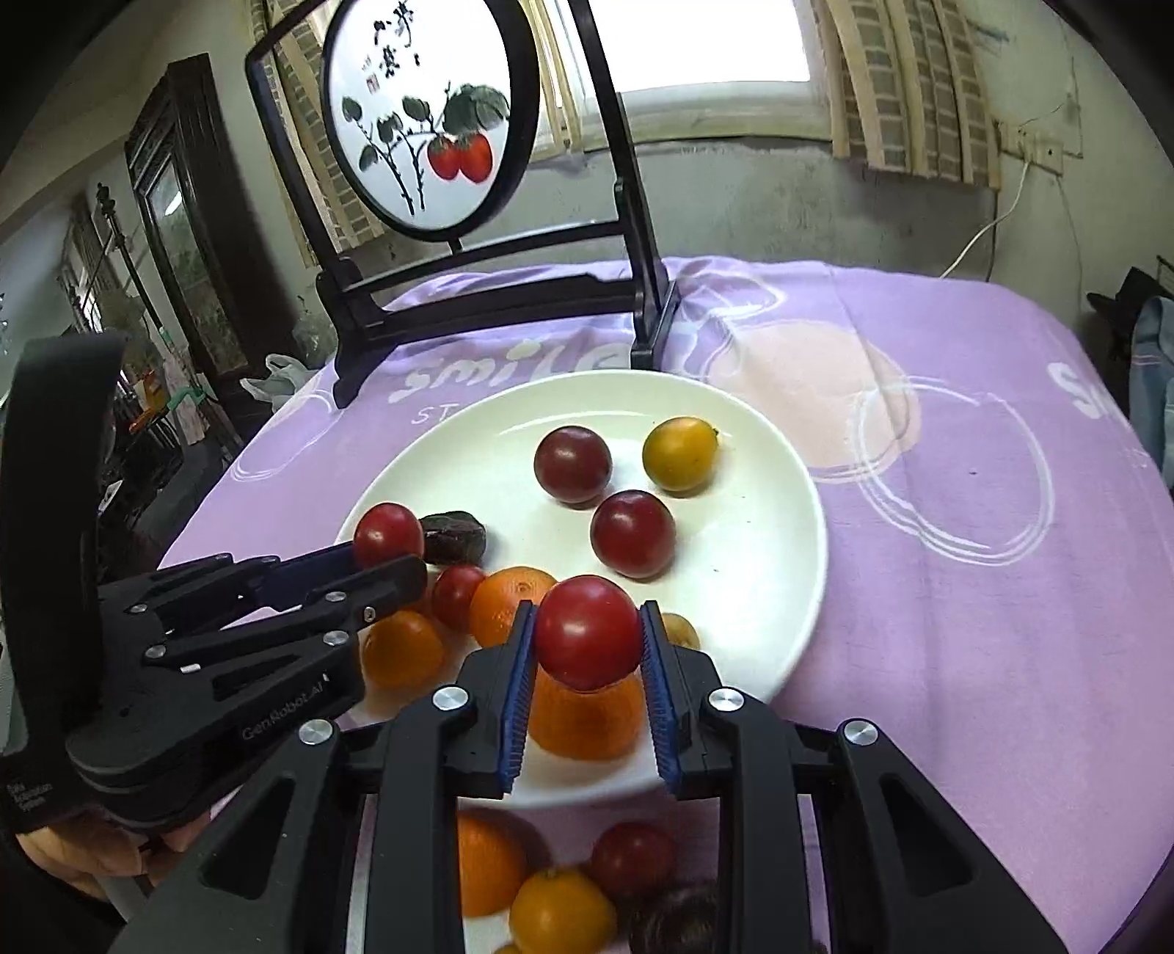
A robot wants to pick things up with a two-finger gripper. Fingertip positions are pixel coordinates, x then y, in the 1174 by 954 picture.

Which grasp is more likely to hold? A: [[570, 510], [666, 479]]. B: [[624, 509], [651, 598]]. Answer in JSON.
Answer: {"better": "B", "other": "misses"}

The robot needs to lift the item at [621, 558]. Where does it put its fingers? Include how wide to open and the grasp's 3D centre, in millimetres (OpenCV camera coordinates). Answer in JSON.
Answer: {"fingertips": [[583, 567], [690, 533]], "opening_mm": 53, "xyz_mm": [22, 24, 211]}

